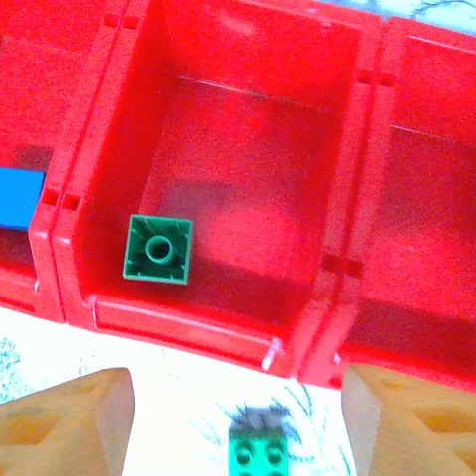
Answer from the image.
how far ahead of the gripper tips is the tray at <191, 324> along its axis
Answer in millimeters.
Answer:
84mm
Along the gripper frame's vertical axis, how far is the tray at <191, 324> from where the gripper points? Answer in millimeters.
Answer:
47mm down
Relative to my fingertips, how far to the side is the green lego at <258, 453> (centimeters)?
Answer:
1.2cm to the right
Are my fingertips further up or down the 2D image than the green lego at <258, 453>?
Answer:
up
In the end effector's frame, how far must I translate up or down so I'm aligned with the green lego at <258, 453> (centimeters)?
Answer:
11.6cm down
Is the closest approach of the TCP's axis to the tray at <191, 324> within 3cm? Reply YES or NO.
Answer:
NO
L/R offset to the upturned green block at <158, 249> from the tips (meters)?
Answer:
0.040m to the left
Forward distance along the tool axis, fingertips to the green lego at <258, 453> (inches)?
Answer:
2.6in
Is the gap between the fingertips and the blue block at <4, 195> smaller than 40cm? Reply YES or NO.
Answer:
YES
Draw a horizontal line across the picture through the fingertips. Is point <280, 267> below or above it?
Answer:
above
